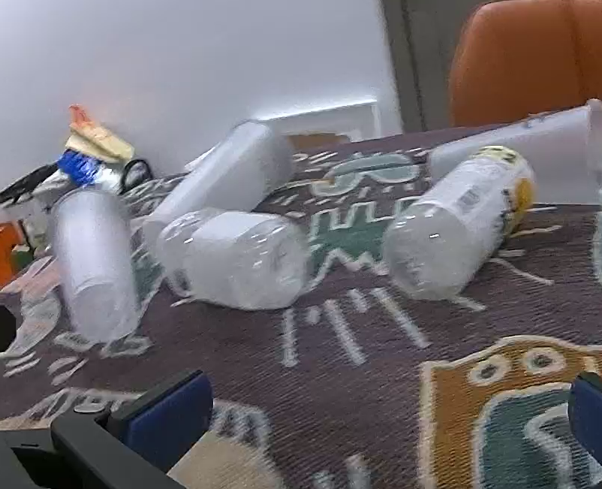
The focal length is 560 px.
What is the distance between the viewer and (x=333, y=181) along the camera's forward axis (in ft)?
1.958

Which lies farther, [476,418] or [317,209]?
[317,209]

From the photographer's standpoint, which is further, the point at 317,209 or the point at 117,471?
the point at 317,209

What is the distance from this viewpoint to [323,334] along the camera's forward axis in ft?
1.158

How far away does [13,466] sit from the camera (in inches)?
2.81

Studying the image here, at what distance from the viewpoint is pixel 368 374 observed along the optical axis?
305 millimetres

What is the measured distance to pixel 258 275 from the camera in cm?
37.5

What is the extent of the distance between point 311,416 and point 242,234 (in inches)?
5.48

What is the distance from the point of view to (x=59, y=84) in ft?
6.894

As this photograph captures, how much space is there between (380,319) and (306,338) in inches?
1.91

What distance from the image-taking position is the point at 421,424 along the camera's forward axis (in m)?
0.256

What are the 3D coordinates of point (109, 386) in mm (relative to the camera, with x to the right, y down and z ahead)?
(-132, 94, 356)

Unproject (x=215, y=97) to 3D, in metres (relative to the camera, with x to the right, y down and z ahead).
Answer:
(-0.321, -0.535, 1.997)

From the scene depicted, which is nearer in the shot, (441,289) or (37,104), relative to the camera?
(441,289)

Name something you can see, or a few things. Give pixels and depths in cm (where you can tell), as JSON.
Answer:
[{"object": "clear jar", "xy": [236, 261]}, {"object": "yellow-capped bottle", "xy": [462, 219], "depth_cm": 33.4}]

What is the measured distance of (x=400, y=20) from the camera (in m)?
1.728

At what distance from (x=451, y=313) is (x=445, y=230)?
0.169ft

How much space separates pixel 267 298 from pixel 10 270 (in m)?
2.477
